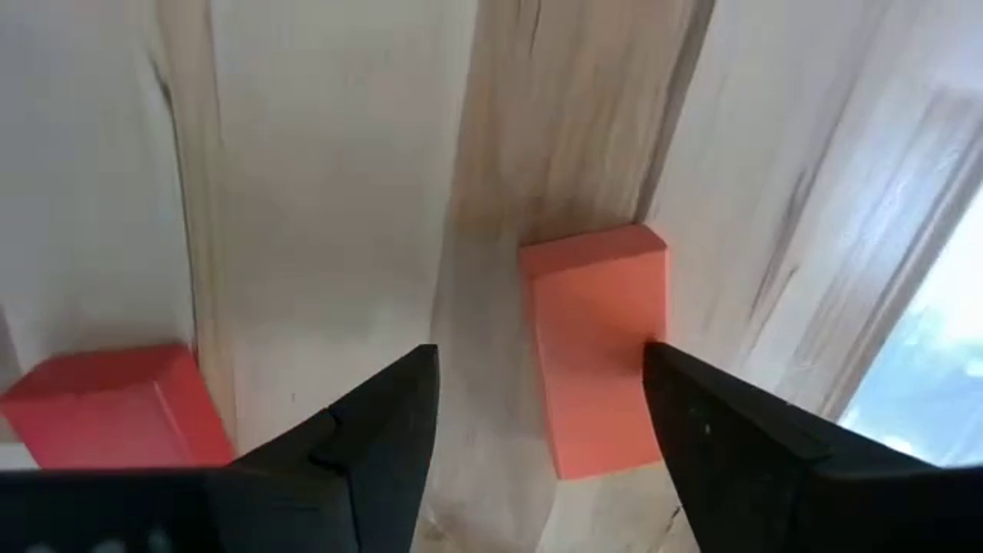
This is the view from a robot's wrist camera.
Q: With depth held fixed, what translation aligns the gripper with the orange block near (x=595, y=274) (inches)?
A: right: 0.3, then up: 0.8
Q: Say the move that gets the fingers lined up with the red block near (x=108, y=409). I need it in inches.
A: left: 3.7, then down: 0.2
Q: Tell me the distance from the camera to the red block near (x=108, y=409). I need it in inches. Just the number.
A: 4.1
